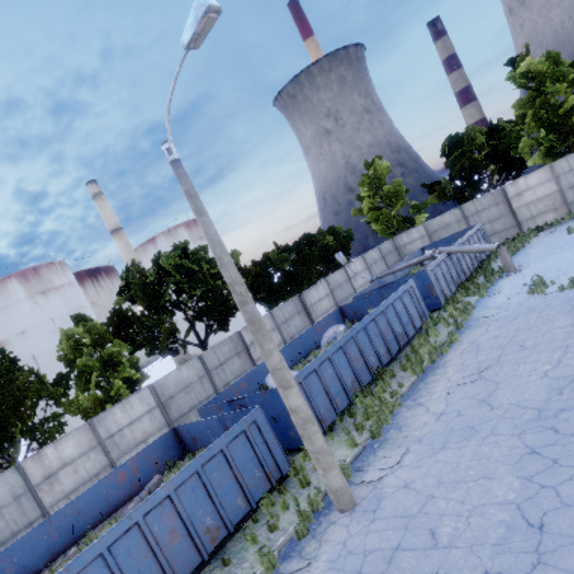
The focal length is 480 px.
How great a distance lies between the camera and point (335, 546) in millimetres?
9439

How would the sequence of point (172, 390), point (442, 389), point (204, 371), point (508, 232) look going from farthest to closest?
point (508, 232)
point (204, 371)
point (172, 390)
point (442, 389)

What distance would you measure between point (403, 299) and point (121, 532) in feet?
54.2

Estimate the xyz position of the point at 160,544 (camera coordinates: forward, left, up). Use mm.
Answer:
(9831, 2811, -5734)

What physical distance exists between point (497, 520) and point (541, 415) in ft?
12.2

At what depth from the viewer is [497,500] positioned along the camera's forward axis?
29.1 ft

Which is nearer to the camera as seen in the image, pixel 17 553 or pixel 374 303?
pixel 17 553

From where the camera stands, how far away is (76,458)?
1572 cm

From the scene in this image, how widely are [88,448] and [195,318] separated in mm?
11509

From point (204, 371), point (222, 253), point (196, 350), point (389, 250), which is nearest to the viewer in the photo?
point (222, 253)

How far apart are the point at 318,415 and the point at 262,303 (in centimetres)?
1876

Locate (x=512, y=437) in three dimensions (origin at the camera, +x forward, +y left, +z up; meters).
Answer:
(10.80, -4.86, -3.35)

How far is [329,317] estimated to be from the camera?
84.0ft

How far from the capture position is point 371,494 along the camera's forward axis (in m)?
10.8

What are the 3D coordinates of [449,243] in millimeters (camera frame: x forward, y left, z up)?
(36148, -11181, 2771)

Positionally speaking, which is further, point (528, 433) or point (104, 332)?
point (104, 332)

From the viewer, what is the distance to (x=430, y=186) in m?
43.0

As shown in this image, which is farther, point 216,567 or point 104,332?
point 104,332

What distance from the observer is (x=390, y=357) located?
66.1ft

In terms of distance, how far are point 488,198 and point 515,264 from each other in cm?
985

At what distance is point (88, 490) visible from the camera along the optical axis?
1307 centimetres

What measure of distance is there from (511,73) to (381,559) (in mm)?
35308

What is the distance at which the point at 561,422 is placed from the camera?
1062 cm
